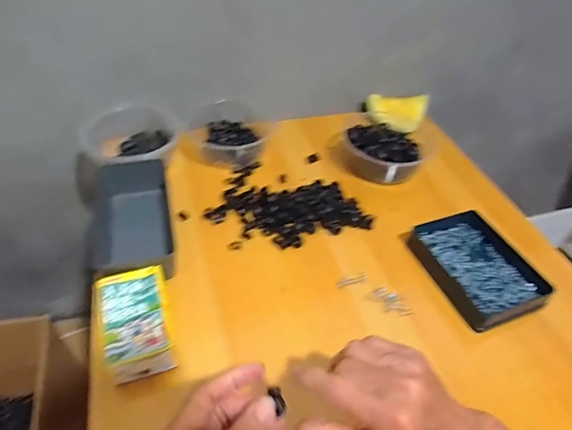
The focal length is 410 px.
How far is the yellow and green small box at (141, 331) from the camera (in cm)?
42.9
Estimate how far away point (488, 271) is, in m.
0.504
